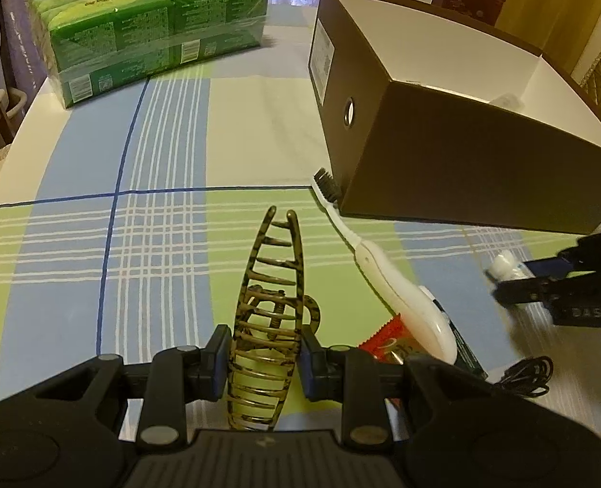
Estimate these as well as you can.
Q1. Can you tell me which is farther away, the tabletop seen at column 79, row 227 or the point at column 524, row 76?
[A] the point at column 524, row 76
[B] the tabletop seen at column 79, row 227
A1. A

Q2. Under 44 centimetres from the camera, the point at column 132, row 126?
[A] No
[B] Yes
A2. B

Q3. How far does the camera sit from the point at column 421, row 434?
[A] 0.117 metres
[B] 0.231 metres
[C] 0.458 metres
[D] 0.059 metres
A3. D

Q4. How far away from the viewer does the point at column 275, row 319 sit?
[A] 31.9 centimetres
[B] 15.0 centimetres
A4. B

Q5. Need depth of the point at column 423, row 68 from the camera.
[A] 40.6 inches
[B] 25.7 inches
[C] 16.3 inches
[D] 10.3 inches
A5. C

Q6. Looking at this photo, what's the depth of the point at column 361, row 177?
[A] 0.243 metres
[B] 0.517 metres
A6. A

